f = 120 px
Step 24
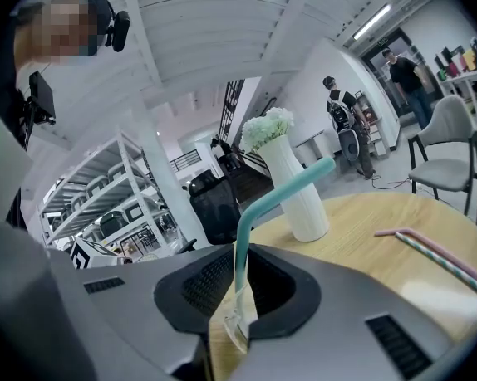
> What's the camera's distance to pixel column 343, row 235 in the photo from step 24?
20.4 centimeters
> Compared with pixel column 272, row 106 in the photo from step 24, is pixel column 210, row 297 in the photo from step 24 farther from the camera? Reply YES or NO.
NO
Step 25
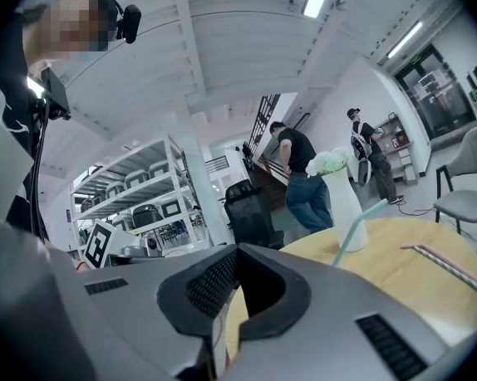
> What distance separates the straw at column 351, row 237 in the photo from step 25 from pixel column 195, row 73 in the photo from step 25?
220.5 centimeters
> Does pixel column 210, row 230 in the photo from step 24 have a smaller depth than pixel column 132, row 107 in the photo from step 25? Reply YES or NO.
YES
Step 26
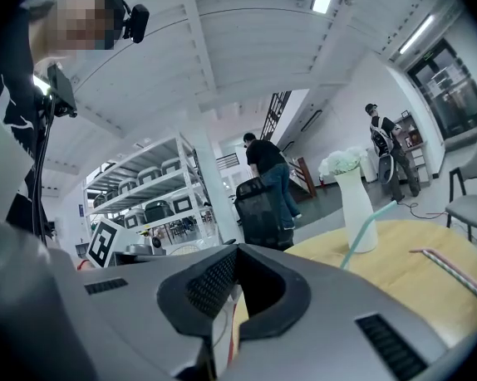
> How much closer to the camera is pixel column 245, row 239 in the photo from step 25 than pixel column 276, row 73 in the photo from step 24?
103.2 centimeters
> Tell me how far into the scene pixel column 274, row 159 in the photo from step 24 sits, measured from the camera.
25.5 centimeters
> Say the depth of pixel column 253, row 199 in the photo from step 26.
127.5 centimeters
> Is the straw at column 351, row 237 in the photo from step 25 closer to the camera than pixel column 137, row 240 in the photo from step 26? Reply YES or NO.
NO
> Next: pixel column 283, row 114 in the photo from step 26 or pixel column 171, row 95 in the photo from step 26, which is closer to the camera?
Pixel column 171, row 95 in the photo from step 26
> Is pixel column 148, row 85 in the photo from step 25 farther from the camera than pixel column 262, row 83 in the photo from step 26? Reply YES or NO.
NO
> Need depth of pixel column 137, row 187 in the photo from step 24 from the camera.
92.1 centimeters
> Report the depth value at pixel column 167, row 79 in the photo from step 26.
127.3 centimeters
